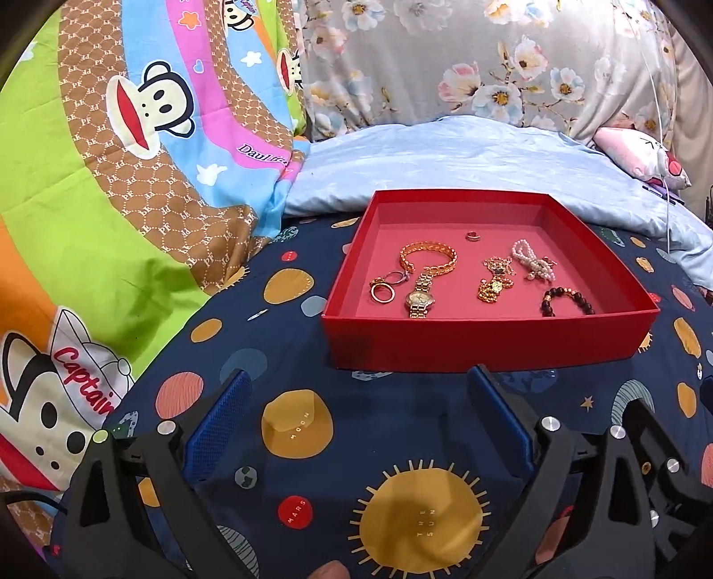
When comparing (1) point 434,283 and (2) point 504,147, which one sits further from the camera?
(2) point 504,147

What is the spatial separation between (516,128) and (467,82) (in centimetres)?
26.7

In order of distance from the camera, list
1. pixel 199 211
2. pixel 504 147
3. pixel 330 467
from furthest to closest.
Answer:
pixel 504 147 → pixel 199 211 → pixel 330 467

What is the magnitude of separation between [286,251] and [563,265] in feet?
1.089

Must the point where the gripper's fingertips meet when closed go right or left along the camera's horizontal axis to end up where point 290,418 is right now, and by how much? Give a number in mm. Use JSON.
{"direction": "left", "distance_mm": 40}

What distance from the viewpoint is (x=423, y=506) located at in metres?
0.102

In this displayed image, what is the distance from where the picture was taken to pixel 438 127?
0.887 meters

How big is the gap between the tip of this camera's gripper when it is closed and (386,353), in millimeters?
35

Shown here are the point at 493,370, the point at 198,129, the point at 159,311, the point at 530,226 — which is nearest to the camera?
the point at 493,370

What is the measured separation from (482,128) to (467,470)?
108.5 centimetres

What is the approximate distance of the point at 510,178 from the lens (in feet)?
1.263

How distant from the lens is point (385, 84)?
0.859 metres

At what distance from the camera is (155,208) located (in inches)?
10.34

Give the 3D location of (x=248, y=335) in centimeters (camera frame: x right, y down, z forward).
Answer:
(-9.3, 3.9, 22.2)

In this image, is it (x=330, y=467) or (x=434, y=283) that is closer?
(x=330, y=467)

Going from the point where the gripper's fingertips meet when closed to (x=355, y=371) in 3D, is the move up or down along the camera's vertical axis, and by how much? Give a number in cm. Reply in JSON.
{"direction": "down", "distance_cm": 1.9}

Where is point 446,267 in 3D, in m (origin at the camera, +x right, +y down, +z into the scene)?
(0.086, -0.021, 0.251)

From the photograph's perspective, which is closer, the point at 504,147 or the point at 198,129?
the point at 198,129

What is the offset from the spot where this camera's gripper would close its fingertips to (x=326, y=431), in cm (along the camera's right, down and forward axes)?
(-1.7, 4.9, 1.4)

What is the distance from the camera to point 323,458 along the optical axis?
0.131 meters

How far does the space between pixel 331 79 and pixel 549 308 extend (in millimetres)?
1135

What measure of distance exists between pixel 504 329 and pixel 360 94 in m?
1.124

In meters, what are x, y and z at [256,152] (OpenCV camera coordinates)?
(-0.206, -0.281, 0.488)

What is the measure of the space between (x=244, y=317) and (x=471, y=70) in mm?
1131

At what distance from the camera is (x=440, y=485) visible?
0.110m

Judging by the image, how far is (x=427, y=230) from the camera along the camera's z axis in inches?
12.92

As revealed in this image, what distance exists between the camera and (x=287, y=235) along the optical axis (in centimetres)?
39.1
